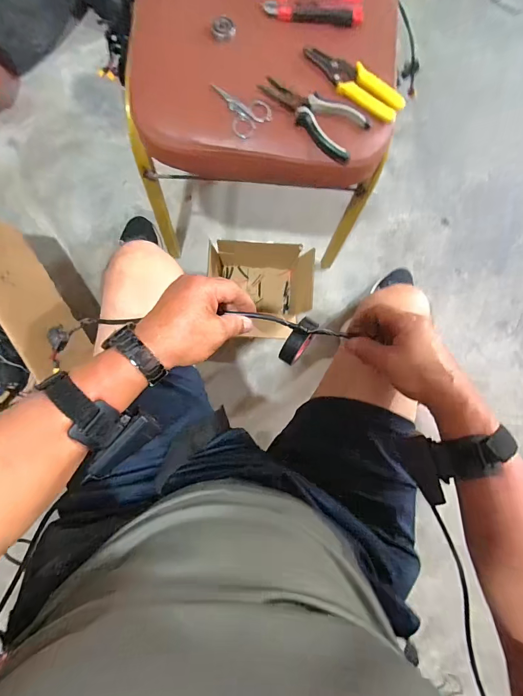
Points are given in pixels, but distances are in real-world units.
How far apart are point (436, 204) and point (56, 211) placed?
1.002 metres

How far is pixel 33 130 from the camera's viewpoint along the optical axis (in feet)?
2.986

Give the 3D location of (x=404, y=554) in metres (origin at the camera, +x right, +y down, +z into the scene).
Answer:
(0.166, 0.242, 0.405)

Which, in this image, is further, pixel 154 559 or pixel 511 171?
pixel 511 171

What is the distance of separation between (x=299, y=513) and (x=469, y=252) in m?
0.913

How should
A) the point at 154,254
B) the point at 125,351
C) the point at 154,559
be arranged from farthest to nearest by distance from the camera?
the point at 154,254, the point at 125,351, the point at 154,559

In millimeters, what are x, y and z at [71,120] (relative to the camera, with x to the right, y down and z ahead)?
(-496, -594, 904)

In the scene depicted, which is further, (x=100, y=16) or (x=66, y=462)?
(x=100, y=16)

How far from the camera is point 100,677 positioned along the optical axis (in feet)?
0.550

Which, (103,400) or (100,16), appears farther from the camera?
(100,16)

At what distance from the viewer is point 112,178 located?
33.70 inches

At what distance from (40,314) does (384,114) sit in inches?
25.63

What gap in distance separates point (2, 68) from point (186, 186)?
548mm

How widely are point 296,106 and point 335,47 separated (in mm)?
134

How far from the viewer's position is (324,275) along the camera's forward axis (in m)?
0.920

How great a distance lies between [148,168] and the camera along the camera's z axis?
0.624 m

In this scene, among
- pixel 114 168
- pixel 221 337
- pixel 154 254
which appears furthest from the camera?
pixel 114 168

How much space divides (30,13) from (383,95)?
1.034m

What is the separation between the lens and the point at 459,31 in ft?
3.296

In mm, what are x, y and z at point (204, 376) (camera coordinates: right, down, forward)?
(-139, 71, 850)

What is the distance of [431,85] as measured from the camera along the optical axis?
98.2cm

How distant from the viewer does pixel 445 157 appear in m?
0.958

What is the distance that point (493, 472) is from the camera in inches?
12.02
